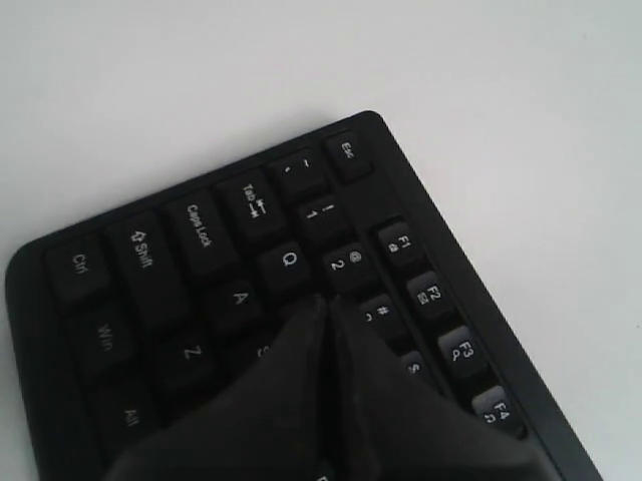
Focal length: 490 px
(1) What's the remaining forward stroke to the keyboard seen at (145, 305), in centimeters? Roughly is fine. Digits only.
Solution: 3
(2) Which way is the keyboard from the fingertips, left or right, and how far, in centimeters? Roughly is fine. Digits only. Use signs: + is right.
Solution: -5
